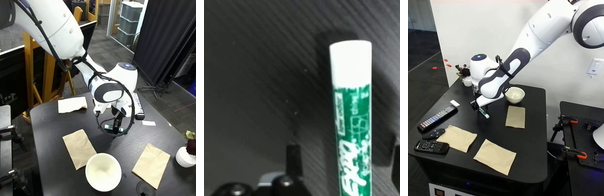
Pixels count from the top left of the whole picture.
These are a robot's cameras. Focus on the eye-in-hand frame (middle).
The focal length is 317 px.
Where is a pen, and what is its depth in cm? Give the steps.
Position in the image: (354, 137)
Endpoints: (336, 136), (371, 136)
Size in the image = 371 - 336 = 35 px
Real size ~ 1.6 cm
Depth = focal length * real size / size in the image = 317 * 1.6 / 35 = 14.5 cm
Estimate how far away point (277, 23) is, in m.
0.147
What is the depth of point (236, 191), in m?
0.115
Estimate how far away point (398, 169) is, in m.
0.158
